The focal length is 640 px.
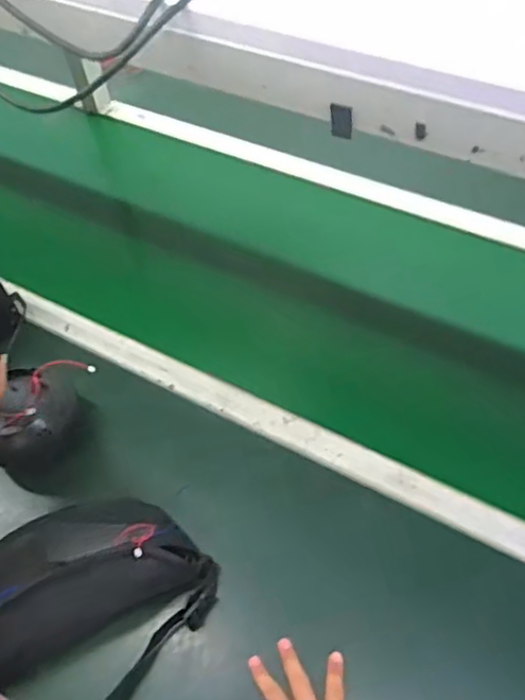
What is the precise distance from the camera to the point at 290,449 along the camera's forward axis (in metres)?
0.793

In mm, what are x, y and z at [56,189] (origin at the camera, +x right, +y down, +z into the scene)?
(-392, -304, 1237)

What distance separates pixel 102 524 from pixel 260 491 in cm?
18.9

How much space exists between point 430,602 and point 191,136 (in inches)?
34.98

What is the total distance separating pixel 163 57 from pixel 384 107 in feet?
0.549

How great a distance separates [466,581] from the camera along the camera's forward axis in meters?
0.696

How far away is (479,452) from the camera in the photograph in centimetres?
118.7

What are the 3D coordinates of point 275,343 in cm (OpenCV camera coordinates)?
(2.6, -1.2, 132.5)

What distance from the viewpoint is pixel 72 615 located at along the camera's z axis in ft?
2.156

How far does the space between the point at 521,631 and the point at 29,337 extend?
0.721 meters

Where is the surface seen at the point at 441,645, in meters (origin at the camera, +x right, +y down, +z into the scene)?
(0.196, 0.323, 0.682)

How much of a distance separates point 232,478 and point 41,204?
738mm

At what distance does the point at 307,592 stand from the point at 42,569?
293 mm

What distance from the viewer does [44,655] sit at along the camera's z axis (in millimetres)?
642

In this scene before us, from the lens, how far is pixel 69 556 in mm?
690

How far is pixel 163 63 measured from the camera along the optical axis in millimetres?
473

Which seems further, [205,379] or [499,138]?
[205,379]

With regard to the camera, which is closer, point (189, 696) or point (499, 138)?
point (499, 138)

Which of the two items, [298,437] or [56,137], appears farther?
[56,137]

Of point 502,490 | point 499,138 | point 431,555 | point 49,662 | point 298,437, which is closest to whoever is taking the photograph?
point 499,138

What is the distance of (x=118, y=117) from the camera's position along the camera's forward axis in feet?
3.973

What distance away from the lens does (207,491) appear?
2.531 feet

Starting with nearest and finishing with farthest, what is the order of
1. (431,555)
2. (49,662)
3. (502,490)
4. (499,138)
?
1. (499,138)
2. (49,662)
3. (431,555)
4. (502,490)
